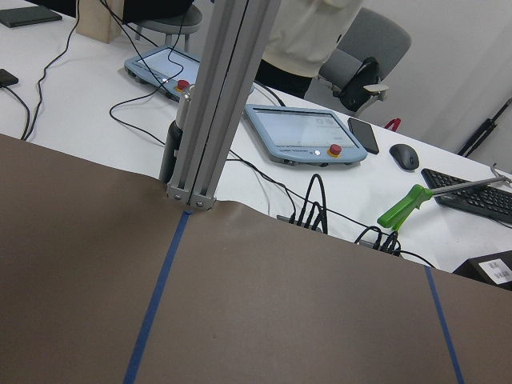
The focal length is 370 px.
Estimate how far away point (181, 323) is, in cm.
39.9
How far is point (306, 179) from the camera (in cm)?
79.7
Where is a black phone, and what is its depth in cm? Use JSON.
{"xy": [362, 130], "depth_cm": 99.0}
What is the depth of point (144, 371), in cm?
35.6
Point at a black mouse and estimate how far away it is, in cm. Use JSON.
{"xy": [404, 154], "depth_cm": 94.7}
